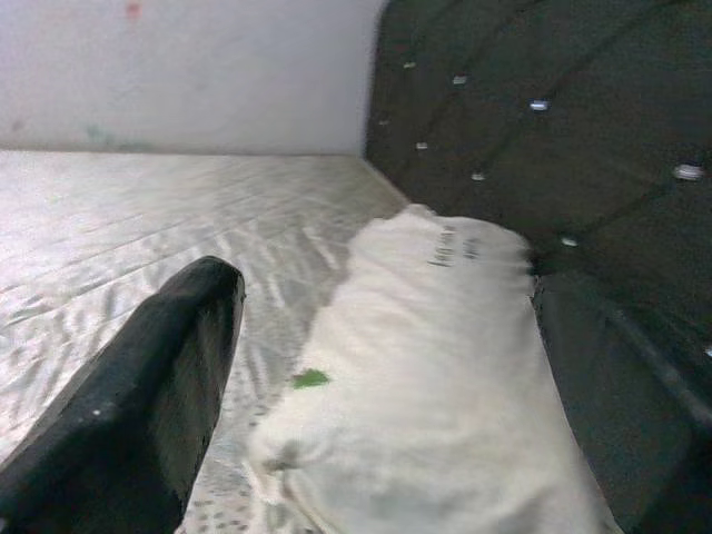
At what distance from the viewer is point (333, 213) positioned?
1.175 m

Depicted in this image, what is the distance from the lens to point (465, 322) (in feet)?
1.799

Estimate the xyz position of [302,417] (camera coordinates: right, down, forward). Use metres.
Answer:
(-0.056, 0.159, 0.475)

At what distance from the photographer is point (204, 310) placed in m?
0.077

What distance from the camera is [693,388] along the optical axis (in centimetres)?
6.2

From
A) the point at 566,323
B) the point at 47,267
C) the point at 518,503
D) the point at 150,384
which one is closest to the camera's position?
the point at 150,384

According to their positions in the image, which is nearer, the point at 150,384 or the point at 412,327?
the point at 150,384

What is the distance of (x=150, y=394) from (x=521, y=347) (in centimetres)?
53.2

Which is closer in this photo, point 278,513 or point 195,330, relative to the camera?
point 195,330

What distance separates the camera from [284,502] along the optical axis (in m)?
0.468

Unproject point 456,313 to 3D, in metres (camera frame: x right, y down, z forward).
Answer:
(0.124, 0.059, 0.558)

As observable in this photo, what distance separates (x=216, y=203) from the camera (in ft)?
3.754

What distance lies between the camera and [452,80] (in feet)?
3.497

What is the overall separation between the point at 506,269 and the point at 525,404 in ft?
0.843

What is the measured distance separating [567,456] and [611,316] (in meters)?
0.426

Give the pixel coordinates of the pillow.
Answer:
(433,366)

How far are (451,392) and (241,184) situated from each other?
0.974 metres

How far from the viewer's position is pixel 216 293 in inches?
3.33
